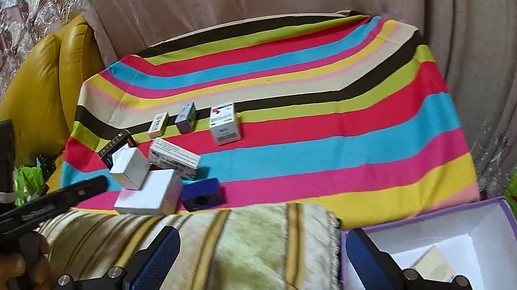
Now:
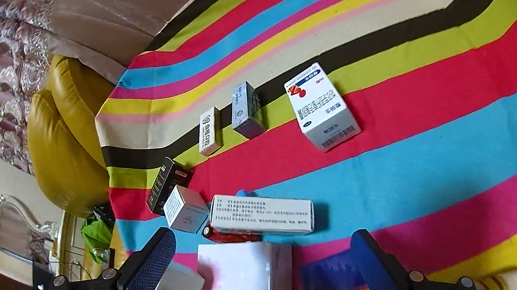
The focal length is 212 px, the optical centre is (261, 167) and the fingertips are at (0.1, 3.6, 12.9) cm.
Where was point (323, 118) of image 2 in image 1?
[221, 123]
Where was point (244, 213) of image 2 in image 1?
[167, 148]
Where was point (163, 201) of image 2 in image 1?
[112, 154]
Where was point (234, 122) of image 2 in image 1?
[176, 120]
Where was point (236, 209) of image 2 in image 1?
[164, 145]
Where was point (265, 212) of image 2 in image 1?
[177, 152]
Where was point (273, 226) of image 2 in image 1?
[178, 159]
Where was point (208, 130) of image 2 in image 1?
[158, 123]
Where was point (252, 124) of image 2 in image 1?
[186, 124]
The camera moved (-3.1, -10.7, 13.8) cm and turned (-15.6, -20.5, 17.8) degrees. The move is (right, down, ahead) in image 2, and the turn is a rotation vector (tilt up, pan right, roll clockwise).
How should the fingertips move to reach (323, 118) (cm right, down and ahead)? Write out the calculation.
Same point in image 1: (221, 123)
Lens distortion: small
With the camera's turn undone = (221, 123) rotated by (15.6, 20.5, -17.8) degrees = (275, 63)
Parallax in y = 63 - 118 = -55 px
Pixels from centre = 63 - 167 = -104 px
Depth = (focal length · move down - pixels from centre · move ahead) / parallax = (212 · (-10.7) - (-104) · 13.8) / (-55) = (-2268.4 - (-1435.2)) / (-55) = -833.2 / (-55) = 15.1 cm
Right of the camera ≈ 4.6 cm
Down from the camera ≈ -3.7 cm
Offset = (right, down, depth) - fingertips = (4.6, -3.7, 15.1) - (0.1, 3.6, 12.9) = (4.5, -7.3, 2.2) cm
Between the fingers? no
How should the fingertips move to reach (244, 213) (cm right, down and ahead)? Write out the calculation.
Same point in image 1: (167, 148)
Lens distortion: small
With the camera's turn undone = (167, 148) rotated by (15.6, 20.5, -17.8) degrees = (235, 110)
Parallax in y = 110 - 213 = -103 px
Pixels from centre = 110 - 167 = -57 px
Depth = (focal length · move down - pixels from centre · move ahead) / parallax = (212 · (-10.7) - (-57) · 13.8) / (-103) = (-2268.4 - (-786.6)) / (-103) = -1481.8 / (-103) = 14.4 cm
Right of the camera = (x - centre x) · depth / focal length = (244 - 261) · 14.4 / 212 = -1.2 cm
Down from the camera = (y - centre y) · depth / focal length = (213 - 167) · 14.4 / 212 = 3.1 cm
Offset = (right, down, depth) - fingertips = (-1.2, 3.1, 14.4) - (0.1, 3.6, 12.9) = (-1.3, -0.5, 1.5) cm
Between the fingers? no
